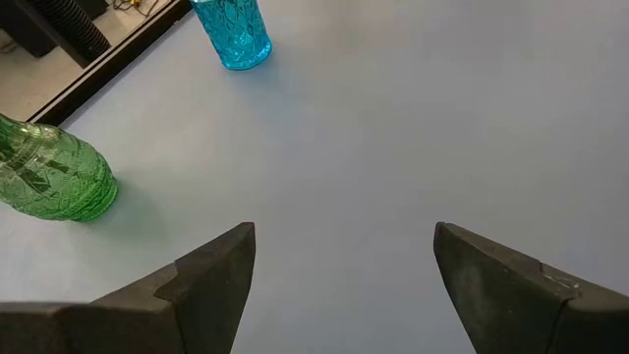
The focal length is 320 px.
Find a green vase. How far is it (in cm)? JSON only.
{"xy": [57, 182], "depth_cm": 24.6}
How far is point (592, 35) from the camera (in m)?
0.298
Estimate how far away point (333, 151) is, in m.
0.285
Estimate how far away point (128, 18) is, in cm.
215.6
